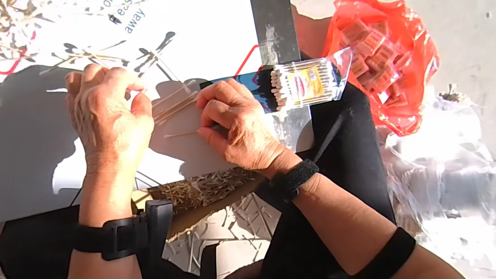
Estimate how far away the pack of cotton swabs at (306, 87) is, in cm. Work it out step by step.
Opposite edges: (271, 91), (349, 72)
Physical size ≈ 11.3 cm
Size in pixels = √((349 - 271)² + (91 - 72)²) = 80 px
Focal length ≈ 250 px
Distance from the camera = focal length × physical size / size in pixels = 250 × 11.3 / 80 = 35.3 cm
